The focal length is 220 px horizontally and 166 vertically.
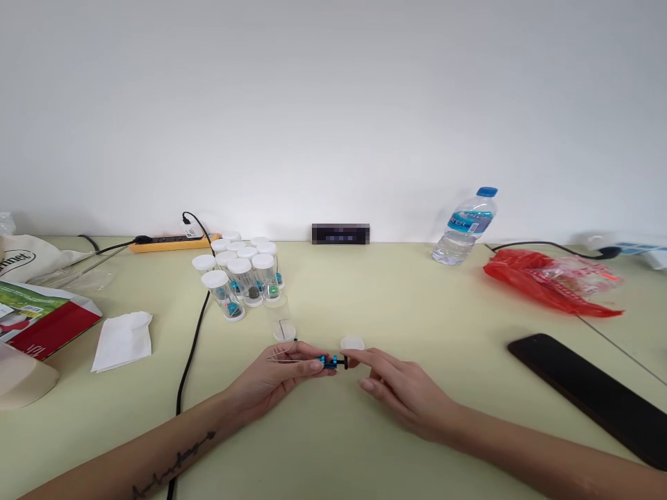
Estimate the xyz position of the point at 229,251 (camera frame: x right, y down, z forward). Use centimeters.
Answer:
(-17.7, 0.3, 35.8)

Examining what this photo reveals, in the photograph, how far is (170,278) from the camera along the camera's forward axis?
1.498 feet

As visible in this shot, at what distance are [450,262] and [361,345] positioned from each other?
0.350m

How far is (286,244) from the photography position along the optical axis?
60.5 centimetres

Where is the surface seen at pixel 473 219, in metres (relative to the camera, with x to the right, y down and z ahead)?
(0.274, -0.081, 0.459)

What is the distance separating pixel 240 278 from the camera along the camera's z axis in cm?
37.9

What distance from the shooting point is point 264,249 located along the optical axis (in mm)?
370

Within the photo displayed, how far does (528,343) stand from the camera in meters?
0.358

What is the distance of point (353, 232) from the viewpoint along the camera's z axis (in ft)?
1.897

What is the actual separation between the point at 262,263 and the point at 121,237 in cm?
58.6

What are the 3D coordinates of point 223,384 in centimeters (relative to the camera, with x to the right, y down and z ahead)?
(-14.7, 23.6, 28.2)

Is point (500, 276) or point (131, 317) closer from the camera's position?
point (131, 317)

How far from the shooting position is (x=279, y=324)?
344 millimetres

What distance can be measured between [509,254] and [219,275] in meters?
0.597

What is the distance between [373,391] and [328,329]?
0.478 ft

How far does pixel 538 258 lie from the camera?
514 mm

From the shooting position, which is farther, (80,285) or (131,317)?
(80,285)

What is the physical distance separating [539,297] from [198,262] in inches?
23.25

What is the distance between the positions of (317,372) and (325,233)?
0.427 metres

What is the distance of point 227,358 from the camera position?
0.314 meters
